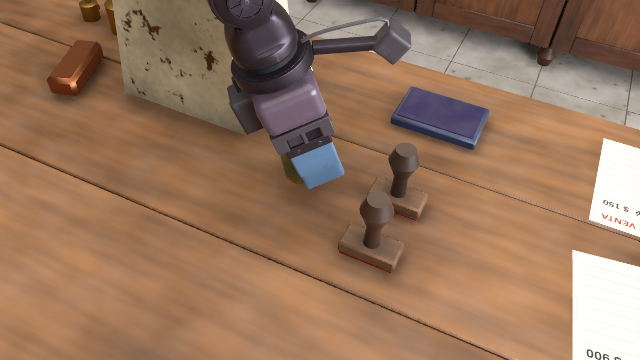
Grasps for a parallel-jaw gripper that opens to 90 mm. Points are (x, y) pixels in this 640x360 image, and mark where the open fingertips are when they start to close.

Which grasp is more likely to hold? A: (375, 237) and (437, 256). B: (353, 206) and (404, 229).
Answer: B

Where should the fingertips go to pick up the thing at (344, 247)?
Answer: [[347, 214], [403, 231]]

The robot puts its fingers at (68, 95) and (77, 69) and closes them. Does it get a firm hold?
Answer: No

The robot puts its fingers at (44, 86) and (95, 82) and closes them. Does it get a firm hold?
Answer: Yes

